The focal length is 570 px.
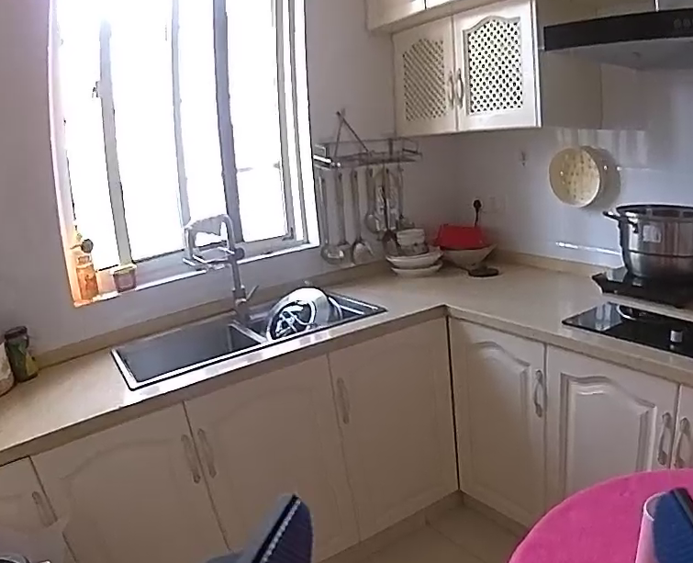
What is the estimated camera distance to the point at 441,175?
2.266 metres

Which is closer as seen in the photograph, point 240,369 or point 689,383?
point 689,383

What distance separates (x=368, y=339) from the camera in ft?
5.101

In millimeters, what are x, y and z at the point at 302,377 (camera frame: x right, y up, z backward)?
(-118, -243, -1452)

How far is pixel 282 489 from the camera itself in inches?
57.19

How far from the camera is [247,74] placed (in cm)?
194.9

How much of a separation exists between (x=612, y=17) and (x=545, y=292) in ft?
2.960

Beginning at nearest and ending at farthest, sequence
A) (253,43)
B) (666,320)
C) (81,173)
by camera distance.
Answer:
(666,320) → (81,173) → (253,43)

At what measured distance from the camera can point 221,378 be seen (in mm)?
1336

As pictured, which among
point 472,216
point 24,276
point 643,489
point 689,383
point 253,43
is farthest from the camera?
point 472,216

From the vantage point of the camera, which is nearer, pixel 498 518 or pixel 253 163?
pixel 498 518

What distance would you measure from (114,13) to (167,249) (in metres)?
0.846

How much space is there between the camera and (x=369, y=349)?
1.557 meters

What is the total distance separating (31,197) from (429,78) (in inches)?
54.49

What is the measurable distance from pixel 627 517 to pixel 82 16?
6.632ft

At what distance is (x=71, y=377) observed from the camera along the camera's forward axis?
4.759 ft

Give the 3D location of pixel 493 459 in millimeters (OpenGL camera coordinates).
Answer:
(449, -556, -1654)

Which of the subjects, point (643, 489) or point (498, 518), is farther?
point (498, 518)

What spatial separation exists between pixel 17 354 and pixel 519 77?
5.534 feet

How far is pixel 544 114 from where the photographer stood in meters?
1.550

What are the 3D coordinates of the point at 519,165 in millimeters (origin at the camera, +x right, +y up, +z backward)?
(633, 448, -2033)

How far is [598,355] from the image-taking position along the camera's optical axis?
4.005 ft

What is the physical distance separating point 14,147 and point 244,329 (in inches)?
36.60
